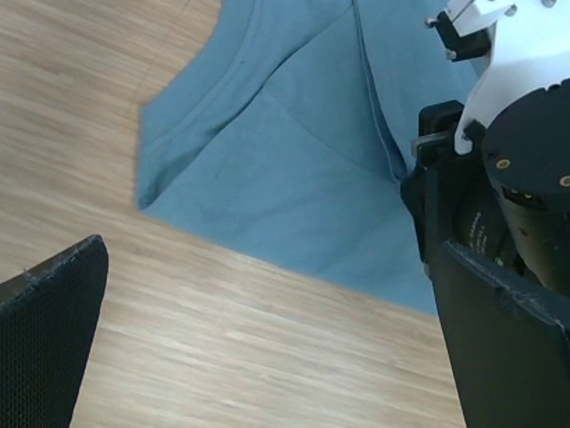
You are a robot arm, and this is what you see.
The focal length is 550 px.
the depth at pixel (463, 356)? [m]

0.128 metres.

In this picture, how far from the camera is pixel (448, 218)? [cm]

27.3 centimetres.

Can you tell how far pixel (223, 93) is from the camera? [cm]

36.5 centimetres.

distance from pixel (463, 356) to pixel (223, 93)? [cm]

27.6 centimetres.

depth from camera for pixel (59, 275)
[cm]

11.7 centimetres.

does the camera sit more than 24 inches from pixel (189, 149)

No.

